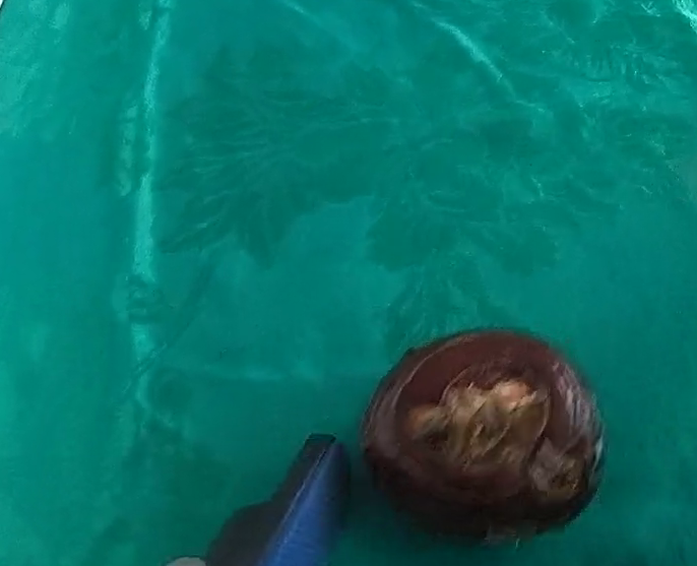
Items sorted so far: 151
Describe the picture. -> A dark brown, rounded object with a tan patch sits on a creased green surface, next to a blue and black gripper tip.
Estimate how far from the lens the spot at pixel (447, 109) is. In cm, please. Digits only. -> 17.4
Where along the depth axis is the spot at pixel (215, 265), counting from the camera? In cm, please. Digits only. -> 15.8
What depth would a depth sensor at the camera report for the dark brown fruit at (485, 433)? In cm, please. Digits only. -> 10.7
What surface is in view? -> It is a shiny green surface with creases and a faint darker pattern.
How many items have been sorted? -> 151 items have been sorted so far.
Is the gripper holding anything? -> Nothing that can be seen
